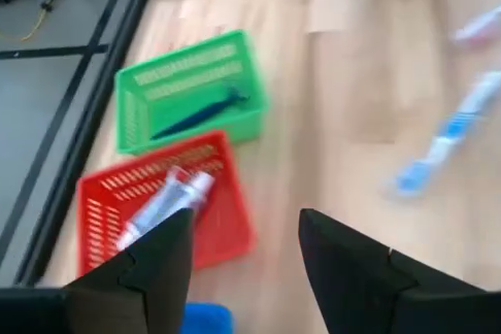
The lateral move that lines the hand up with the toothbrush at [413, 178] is 15.4 cm right.
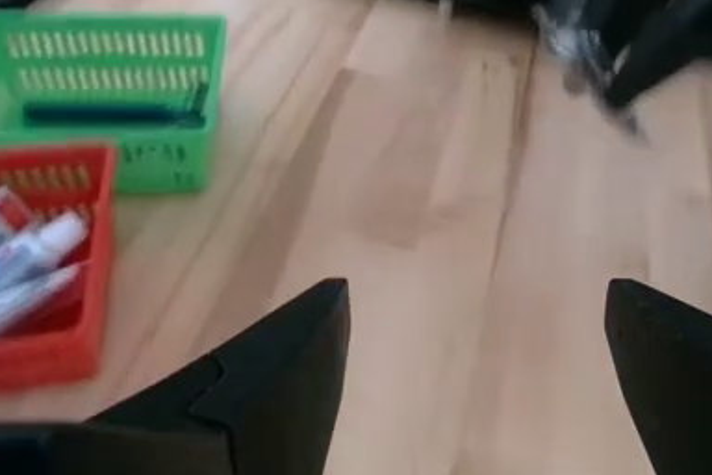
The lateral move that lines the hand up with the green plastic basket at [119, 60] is 21.2 cm left.
